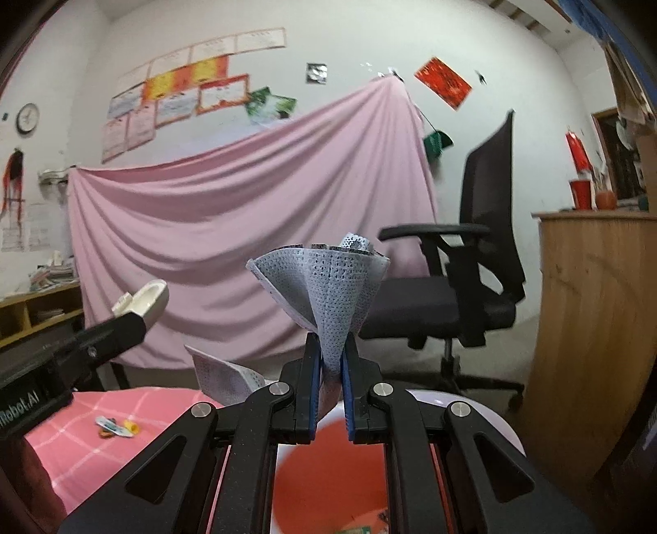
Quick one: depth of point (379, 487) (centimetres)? Approximately 23.9 centimetres.
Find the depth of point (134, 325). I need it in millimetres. Approximately 102 millimetres.
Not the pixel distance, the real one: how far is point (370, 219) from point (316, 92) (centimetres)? Approximately 70.5 centimetres.
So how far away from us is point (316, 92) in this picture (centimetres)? Approximately 101.0 centimetres.
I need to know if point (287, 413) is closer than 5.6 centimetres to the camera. No.
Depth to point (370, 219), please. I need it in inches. Approximately 41.3 inches.
